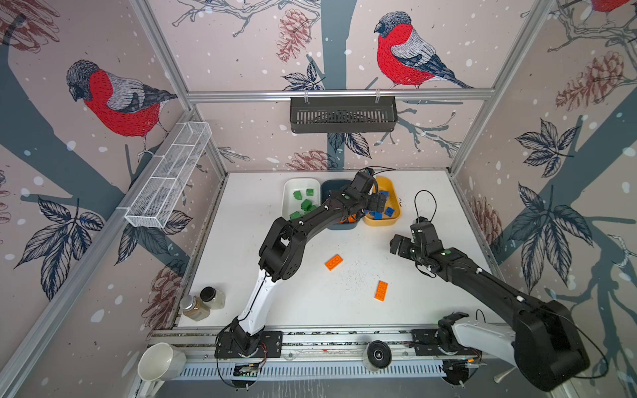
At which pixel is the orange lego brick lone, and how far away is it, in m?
(382, 287), 0.856 m
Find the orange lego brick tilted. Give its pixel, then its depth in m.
(336, 260), 0.920 m
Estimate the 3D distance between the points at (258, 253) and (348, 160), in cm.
76.3
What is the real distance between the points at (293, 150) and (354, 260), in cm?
59.4
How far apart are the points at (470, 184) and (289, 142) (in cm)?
87.7
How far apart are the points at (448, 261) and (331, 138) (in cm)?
74.4
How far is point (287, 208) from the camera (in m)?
1.096
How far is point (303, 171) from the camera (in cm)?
127.1
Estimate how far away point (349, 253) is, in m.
0.948
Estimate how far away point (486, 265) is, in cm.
92.2
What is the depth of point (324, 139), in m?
1.146
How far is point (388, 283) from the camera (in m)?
0.866
